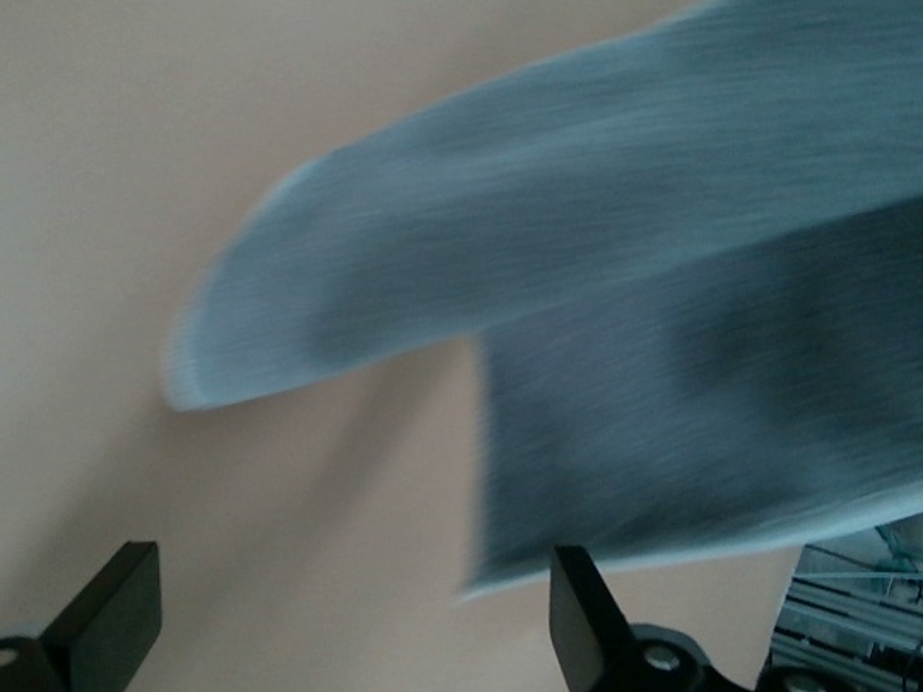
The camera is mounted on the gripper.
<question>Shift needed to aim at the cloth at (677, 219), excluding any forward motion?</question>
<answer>Right: 0.114 m, then up: 0.088 m.</answer>
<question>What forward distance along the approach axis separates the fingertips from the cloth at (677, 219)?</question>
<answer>0.092 m.</answer>
